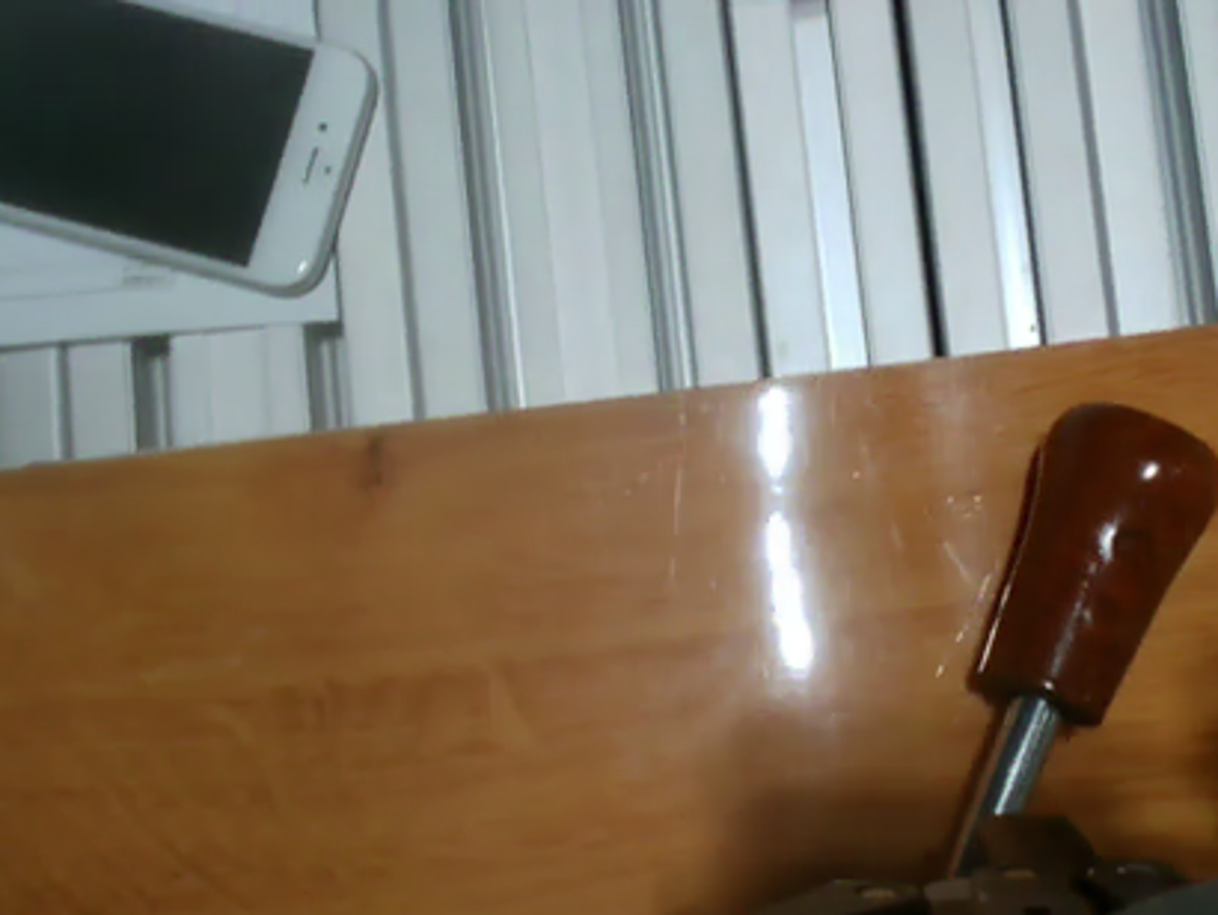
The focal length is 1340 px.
The real-world width of the knob at pixel [1100, 559] is close to 0.04 metres.
The span of the knob at pixel [1100, 559] along its longest direction is 0.07 metres.
Relative to the camera, the phone at pixel [99, 126] sits at a depth of 0.35 metres.
The distance separating the knob at pixel [1100, 559] and the phone at pixel [99, 126] is roughly 0.28 metres.
